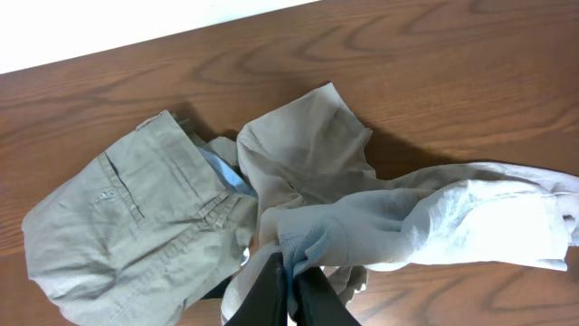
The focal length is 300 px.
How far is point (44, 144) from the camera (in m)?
0.531
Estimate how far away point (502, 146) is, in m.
0.477
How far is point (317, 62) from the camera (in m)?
0.532
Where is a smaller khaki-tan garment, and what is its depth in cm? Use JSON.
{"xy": [137, 234], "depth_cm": 36.0}
